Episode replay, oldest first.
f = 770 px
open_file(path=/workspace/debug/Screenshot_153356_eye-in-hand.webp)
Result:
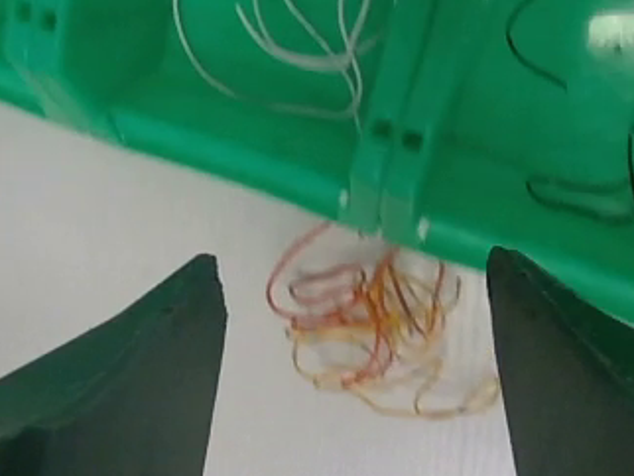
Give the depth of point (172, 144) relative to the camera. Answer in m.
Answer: 0.275 meters.
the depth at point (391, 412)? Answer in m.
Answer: 0.352 meters.
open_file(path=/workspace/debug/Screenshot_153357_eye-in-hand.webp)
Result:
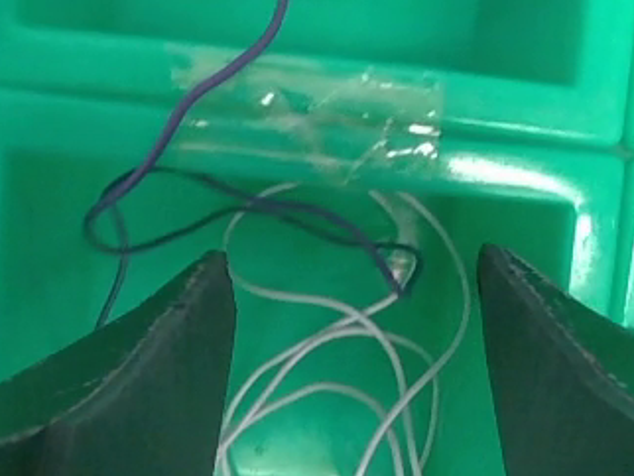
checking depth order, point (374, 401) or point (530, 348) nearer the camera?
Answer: Point (530, 348).
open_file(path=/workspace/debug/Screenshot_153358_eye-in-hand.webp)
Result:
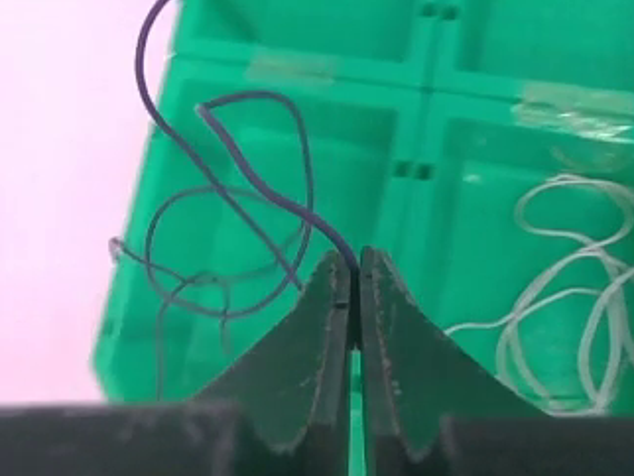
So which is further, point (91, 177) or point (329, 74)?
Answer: Point (91, 177).
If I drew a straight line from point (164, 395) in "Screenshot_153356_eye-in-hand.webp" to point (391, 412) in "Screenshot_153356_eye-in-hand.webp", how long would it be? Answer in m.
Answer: 0.257 meters.
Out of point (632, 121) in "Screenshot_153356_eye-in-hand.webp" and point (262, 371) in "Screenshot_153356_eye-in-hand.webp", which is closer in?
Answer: Point (632, 121) in "Screenshot_153356_eye-in-hand.webp".
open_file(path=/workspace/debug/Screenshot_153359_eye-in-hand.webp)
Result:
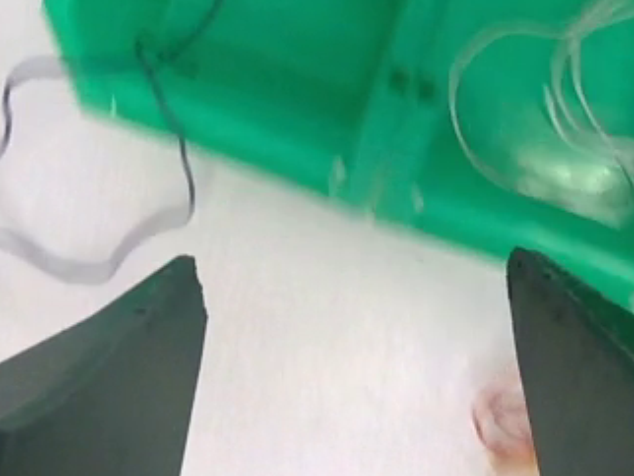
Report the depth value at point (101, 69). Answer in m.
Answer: 0.279 meters.
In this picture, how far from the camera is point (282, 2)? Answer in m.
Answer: 0.308 meters.
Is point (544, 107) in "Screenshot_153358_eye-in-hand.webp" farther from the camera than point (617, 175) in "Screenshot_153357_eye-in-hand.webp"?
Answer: Yes.
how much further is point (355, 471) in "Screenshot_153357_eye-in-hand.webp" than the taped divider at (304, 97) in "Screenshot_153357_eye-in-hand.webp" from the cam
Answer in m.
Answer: 0.080 meters.
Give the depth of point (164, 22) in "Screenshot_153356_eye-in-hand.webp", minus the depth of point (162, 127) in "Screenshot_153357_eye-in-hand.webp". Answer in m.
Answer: 0.164 meters.
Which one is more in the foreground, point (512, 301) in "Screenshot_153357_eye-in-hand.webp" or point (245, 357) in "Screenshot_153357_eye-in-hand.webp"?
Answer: Point (512, 301) in "Screenshot_153357_eye-in-hand.webp".
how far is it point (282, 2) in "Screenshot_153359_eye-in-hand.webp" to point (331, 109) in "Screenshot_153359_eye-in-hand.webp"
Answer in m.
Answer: 0.048 meters.
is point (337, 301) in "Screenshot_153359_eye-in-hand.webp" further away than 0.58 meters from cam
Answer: No.
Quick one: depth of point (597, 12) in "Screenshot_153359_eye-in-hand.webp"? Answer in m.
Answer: 0.286 meters.
